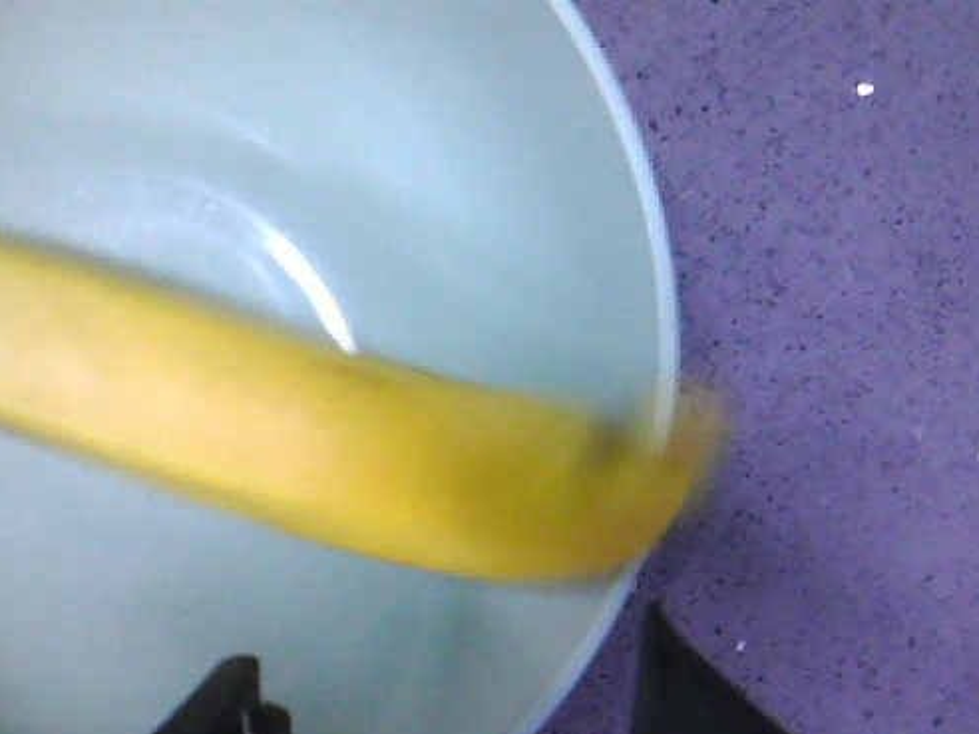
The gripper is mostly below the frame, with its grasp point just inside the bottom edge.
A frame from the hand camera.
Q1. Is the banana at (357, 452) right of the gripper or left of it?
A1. Left for the banana at (357, 452).

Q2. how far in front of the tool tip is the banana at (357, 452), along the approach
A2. 7.9 cm ahead.

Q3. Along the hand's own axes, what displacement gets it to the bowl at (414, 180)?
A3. Move 0.9 cm left, 5.0 cm up and 14.0 cm forward.

